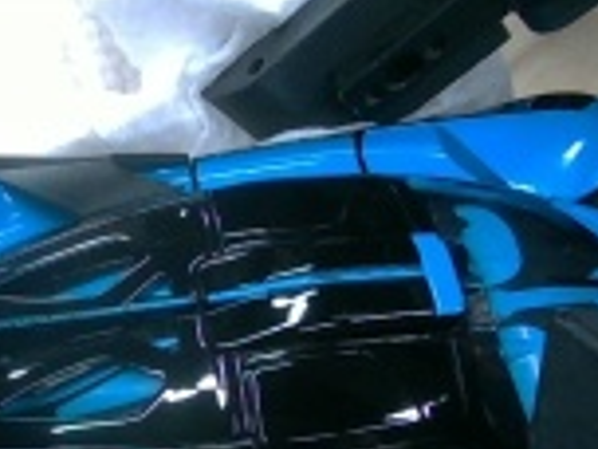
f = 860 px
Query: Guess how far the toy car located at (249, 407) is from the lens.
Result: That's 8.8 cm.
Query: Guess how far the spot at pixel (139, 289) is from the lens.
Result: That's 9.4 cm.
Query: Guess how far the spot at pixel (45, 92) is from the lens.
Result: That's 16.0 cm.
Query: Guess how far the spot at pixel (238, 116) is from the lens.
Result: That's 13.2 cm.
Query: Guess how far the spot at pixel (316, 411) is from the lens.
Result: That's 9.6 cm.
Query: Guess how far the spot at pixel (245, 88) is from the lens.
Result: That's 12.5 cm.
